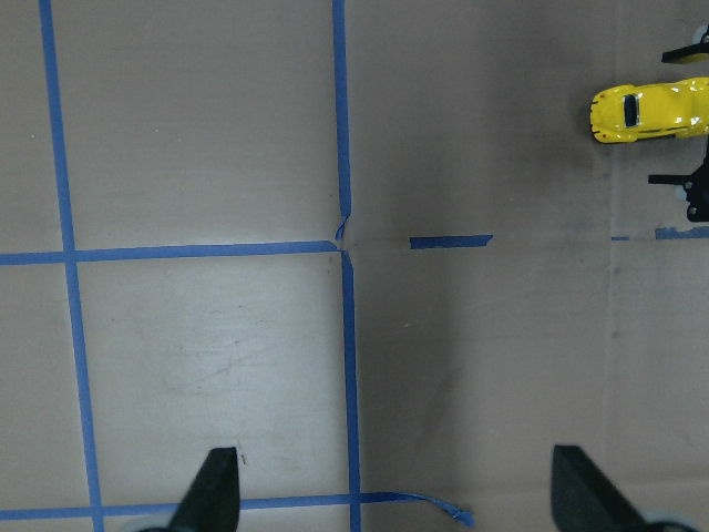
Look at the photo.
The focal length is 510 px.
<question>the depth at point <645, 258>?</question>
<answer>The camera sees point <645, 258> at a depth of 18 in.</answer>
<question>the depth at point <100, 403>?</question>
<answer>The camera sees point <100, 403> at a depth of 18 in.</answer>
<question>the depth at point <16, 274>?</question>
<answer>The camera sees point <16, 274> at a depth of 18 in.</answer>
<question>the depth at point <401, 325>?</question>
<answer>The camera sees point <401, 325> at a depth of 18 in.</answer>
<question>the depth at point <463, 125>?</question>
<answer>The camera sees point <463, 125> at a depth of 18 in.</answer>
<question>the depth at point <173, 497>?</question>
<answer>The camera sees point <173, 497> at a depth of 19 in.</answer>
